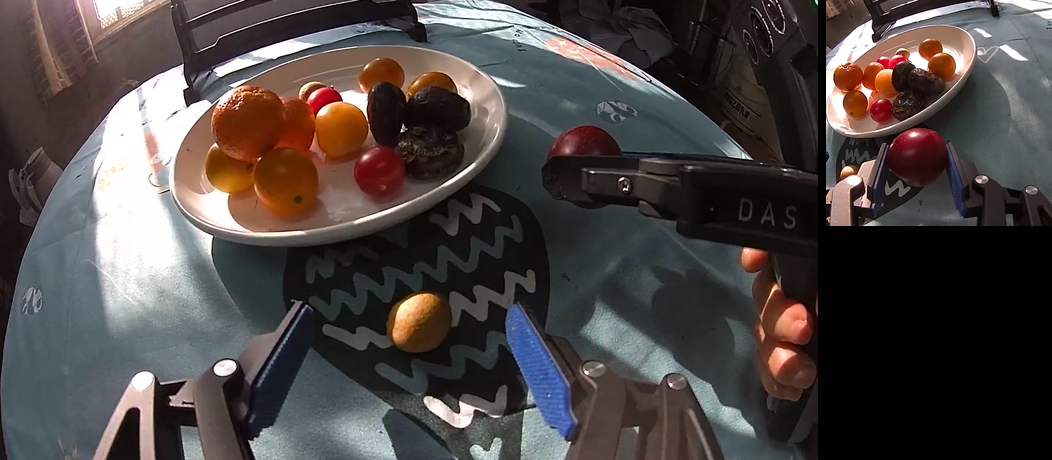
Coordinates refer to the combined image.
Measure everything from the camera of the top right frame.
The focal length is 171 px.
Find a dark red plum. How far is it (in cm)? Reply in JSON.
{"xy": [918, 156], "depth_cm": 9.8}
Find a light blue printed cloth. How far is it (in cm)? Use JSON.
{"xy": [1045, 145], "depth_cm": 12.1}
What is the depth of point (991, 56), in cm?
23.8
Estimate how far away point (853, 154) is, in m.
0.206
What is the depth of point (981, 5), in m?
0.410
